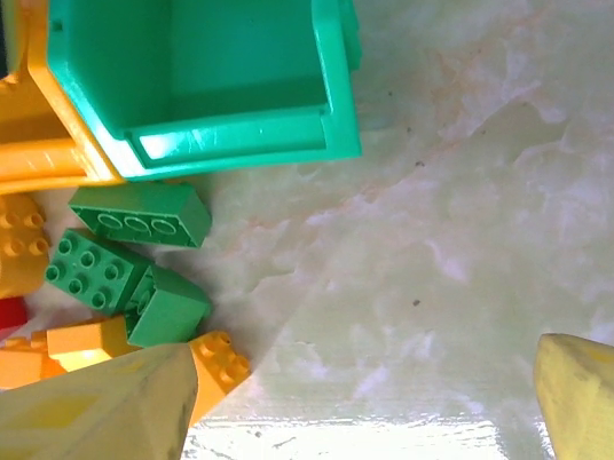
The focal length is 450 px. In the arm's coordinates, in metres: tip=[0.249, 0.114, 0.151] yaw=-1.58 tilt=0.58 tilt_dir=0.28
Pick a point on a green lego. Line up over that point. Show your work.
Green lego: at (150, 213)
Where the gripper would land: (414, 288)
Gap right in the image ≈ -0.125 m
Gap up in the image ≈ 0.041 m
Image right, in the arm's axes = (cos(yaw), sin(yaw)) = (cos(-1.58), sin(-1.58)) = (-0.009, -1.000)
Image up, in the arm's axes = (-sin(yaw), cos(yaw)) = (1.000, -0.009)
Move = gap right × image right + gap up × image up = -0.125 × (-0.009, -1.000) + 0.041 × (1.000, -0.009) = (0.042, 0.125) m
New position = tip + move = (0.249, 0.114) + (0.042, 0.125) = (0.291, 0.239) m
Distance to move = √(0.042² + 0.125²) = 0.132 m
Already lined up (within 0.02 m)? 0.132 ≥ 0.02, so no
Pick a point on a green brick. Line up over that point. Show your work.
Green brick: at (167, 306)
Where the gripper would land: (414, 288)
Gap right in the image ≈ -0.121 m
Gap up in the image ≈ -0.005 m
Image right, in the arm's axes = (cos(yaw), sin(yaw)) = (cos(-1.58), sin(-1.58)) = (-0.009, -1.000)
Image up, in the arm's axes = (-sin(yaw), cos(yaw)) = (1.000, -0.009)
Move = gap right × image right + gap up × image up = -0.121 × (-0.009, -1.000) + (-0.005) × (1.000, -0.009) = (-0.004, 0.121) m
New position = tip + move = (0.249, 0.114) + (-0.004, 0.121) = (0.245, 0.235) m
Distance to move = √((-0.004)² + 0.121²) = 0.121 m
Already lined up (within 0.02 m)? 0.121 ≥ 0.02, so no
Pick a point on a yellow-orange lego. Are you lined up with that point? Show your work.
Yellow-orange lego: at (221, 369)
Where the gripper would land: (414, 288)
Gap right in the image ≈ -0.094 m
Gap up in the image ≈ -0.036 m
Image right, in the arm's axes = (cos(yaw), sin(yaw)) = (cos(-1.58), sin(-1.58)) = (-0.009, -1.000)
Image up, in the arm's axes = (-sin(yaw), cos(yaw)) = (1.000, -0.009)
Move = gap right × image right + gap up × image up = -0.094 × (-0.009, -1.000) + (-0.036) × (1.000, -0.009) = (-0.035, 0.094) m
New position = tip + move = (0.249, 0.114) + (-0.035, 0.094) = (0.214, 0.208) m
Distance to move = √((-0.035)² + 0.094²) = 0.100 m
Lined up (within 0.02 m)? 0.100 ≥ 0.02, so no
